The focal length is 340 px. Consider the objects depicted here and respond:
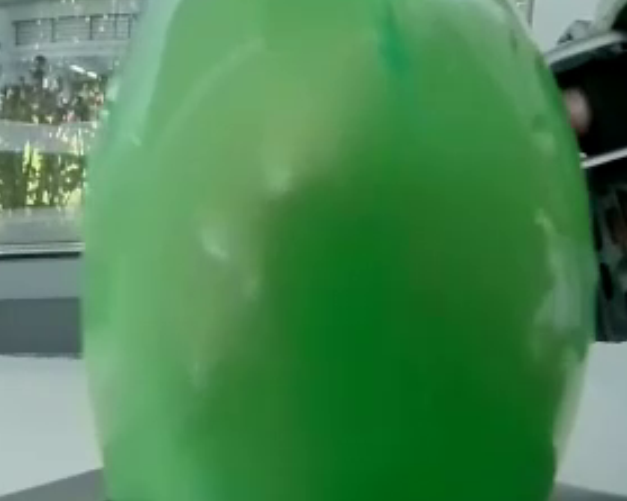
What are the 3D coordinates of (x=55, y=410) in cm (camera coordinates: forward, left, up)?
(15.8, 15.4, -9.2)

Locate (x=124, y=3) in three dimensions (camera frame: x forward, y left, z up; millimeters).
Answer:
(308, 205, 280)

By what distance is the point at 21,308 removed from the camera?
0.186 metres

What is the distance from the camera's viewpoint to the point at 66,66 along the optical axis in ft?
1.016

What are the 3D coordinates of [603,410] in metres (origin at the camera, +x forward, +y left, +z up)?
(0.206, -0.234, -0.121)

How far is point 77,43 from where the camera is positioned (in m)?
0.307

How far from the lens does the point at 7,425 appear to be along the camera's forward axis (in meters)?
0.139

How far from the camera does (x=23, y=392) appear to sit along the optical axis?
0.162 metres

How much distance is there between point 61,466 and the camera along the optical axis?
12.8cm

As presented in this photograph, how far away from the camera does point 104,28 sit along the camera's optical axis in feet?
1.019

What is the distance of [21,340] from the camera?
187 mm

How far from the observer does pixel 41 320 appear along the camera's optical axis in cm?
19.1
